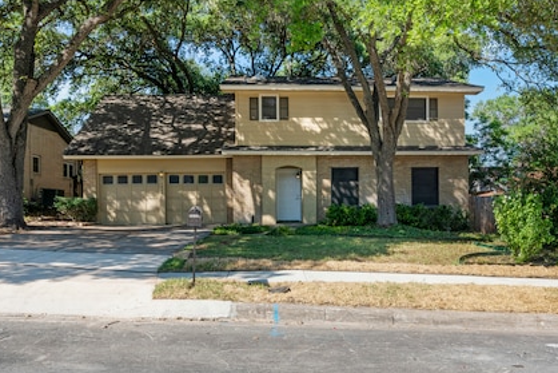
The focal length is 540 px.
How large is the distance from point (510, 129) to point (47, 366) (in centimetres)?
3252

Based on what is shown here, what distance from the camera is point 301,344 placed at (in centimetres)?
591

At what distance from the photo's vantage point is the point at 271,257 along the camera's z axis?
452 inches

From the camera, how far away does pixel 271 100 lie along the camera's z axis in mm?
21698

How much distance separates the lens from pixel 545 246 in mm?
12562

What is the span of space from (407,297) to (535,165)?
6312mm

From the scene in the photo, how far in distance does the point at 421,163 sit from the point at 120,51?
17474 millimetres

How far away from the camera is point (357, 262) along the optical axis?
36.5 ft

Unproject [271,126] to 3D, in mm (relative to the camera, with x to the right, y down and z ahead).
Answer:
(-276, -2382, 21513)

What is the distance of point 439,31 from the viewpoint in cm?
1067

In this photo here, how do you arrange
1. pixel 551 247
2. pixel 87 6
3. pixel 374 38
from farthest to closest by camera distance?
1. pixel 87 6
2. pixel 374 38
3. pixel 551 247

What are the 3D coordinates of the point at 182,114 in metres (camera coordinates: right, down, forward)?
(-4.33, -3.23, 24.49)

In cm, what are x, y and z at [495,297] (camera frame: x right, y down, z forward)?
(327, 167, 789)

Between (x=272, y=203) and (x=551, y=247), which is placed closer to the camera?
(x=551, y=247)

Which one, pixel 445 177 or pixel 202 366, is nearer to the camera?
pixel 202 366

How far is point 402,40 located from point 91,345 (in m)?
11.5

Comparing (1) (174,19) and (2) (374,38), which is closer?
(2) (374,38)

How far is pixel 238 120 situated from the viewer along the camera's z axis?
21516mm

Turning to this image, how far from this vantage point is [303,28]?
15.2 metres

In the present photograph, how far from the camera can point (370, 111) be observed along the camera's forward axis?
1846 cm

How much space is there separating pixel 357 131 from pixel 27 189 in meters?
16.0

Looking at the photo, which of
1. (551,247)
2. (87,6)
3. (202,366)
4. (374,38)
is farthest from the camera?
(87,6)

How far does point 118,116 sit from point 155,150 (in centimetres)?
364
